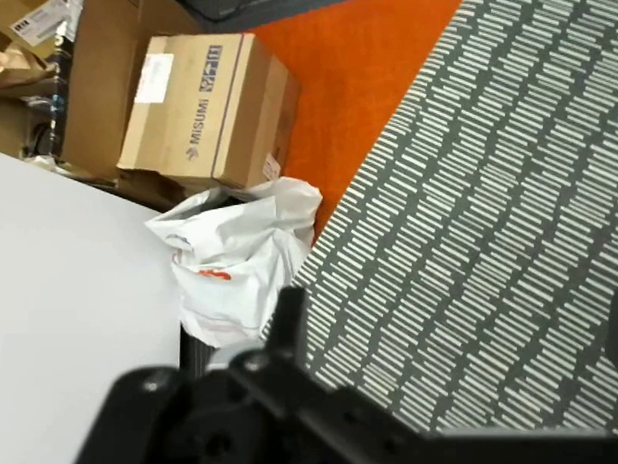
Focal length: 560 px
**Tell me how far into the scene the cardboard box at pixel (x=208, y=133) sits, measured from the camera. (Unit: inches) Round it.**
40 inches

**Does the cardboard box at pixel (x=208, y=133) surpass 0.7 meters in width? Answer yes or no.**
no

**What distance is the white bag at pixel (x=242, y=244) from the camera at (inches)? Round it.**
37 inches

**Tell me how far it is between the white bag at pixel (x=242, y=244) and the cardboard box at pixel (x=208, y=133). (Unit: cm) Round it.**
23 centimeters

